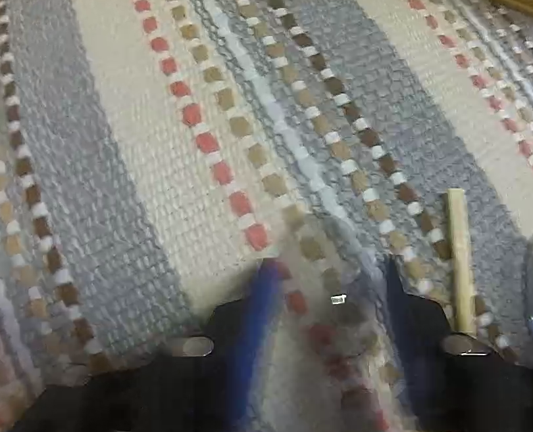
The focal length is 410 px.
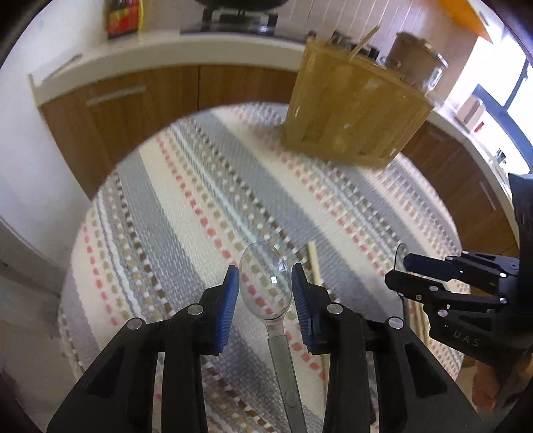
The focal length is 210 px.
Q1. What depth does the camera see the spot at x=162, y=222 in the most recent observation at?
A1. Roughly 183 mm.

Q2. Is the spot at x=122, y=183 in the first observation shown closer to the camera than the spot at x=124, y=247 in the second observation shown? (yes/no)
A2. Yes.

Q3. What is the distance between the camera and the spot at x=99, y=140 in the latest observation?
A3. Roughly 336 mm.

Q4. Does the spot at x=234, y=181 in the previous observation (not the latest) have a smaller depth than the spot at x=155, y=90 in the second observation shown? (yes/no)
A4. Yes.

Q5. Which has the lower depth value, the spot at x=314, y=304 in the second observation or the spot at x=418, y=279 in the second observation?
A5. The spot at x=314, y=304 in the second observation.

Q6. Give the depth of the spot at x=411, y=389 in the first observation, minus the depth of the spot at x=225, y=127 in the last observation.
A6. -194 mm.

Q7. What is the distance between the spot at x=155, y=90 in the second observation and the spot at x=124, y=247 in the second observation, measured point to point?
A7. Roughly 319 mm.

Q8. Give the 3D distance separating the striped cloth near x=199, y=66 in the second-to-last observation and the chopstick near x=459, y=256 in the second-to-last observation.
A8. Roughly 125 mm.

